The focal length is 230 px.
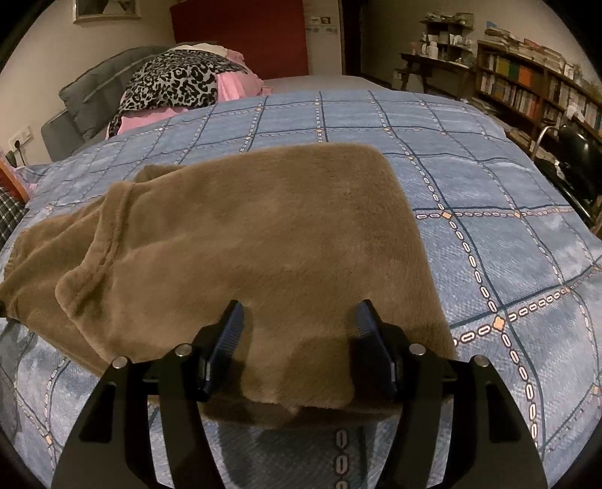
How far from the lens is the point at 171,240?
15.3 centimetres

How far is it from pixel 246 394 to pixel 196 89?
3.444ft

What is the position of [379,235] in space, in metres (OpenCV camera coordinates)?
(0.051, -0.007, 0.139)

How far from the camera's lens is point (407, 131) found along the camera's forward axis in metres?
0.36

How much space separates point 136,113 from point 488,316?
125.9cm

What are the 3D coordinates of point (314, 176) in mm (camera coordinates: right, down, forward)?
(12, -52, 168)

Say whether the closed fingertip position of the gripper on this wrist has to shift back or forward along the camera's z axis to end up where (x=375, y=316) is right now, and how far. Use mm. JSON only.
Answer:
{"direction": "back", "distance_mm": 33}

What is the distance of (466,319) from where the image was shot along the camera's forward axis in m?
0.13

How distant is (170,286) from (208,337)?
68 mm

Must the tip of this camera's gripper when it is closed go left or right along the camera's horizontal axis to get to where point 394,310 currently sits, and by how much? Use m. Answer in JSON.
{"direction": "right", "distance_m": 0.050}

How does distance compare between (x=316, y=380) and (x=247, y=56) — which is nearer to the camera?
(x=316, y=380)

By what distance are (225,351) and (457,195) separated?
28.4cm

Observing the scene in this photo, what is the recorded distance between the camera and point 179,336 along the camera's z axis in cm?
11.0

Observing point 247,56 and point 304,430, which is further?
point 247,56

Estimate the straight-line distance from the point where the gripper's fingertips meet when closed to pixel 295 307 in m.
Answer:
0.01

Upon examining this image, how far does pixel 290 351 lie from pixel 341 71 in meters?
4.07

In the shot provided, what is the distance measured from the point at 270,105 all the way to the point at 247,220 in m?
0.43

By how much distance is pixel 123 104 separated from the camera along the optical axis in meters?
0.69

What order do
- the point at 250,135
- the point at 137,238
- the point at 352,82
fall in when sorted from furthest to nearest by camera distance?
the point at 352,82, the point at 250,135, the point at 137,238

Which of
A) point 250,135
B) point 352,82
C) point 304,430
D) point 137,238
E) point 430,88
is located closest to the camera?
point 304,430

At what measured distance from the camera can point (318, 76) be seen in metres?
2.02

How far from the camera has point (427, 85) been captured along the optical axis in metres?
2.33

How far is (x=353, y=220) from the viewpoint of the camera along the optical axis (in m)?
0.15

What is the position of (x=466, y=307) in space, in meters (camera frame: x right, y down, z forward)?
(0.127, 0.046, 0.137)

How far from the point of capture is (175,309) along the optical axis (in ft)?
0.40

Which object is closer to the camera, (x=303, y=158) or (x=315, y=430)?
(x=315, y=430)

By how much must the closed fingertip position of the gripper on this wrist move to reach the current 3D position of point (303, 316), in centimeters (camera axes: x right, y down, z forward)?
(0.2, -0.1, -1.4)
